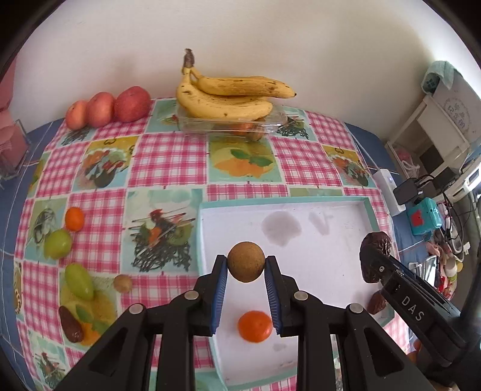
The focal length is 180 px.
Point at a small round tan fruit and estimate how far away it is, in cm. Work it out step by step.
Pixel: (246, 258)
Endpoints: (246, 241), (246, 282)
Size in the image = 282 - 241 = 41 px
True size ≈ 2.7 cm
Depth = focal length * true size / size in the image = 180 * 2.7 / 41 = 11.9 cm
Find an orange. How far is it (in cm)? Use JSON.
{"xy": [254, 325], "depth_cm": 16.7}
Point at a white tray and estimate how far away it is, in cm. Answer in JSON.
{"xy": [321, 257], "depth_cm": 24.6}
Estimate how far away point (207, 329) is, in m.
0.060
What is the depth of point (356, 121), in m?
0.447
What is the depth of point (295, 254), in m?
0.241
